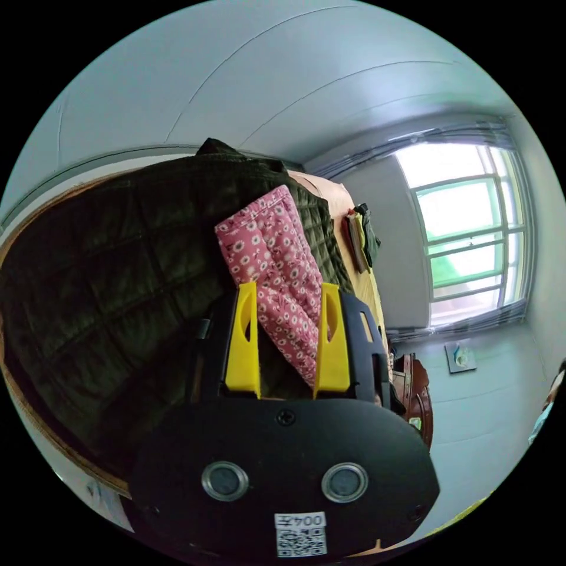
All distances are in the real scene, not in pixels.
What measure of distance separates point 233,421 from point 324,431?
3.0cm

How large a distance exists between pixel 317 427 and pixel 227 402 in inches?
1.25

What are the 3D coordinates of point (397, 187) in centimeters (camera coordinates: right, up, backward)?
(127.1, 114.5, -141.5)

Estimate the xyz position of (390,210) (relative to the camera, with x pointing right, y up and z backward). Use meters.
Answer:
(1.216, 0.898, -1.572)

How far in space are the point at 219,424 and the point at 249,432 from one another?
0.01 m

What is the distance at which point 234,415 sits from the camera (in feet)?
0.15

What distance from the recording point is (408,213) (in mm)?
1490

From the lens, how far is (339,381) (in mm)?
63

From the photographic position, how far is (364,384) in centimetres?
6.0

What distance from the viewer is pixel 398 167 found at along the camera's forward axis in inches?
51.36

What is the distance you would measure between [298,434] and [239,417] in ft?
0.07

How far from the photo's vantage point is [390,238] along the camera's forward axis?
1.71 metres

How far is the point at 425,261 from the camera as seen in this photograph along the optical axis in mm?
1646

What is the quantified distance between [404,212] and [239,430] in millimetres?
2228

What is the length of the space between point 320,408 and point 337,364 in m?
0.03

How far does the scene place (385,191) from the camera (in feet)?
4.91

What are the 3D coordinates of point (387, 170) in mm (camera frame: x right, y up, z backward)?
(1156, 1335, -1377)

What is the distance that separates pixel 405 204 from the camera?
146.6 cm
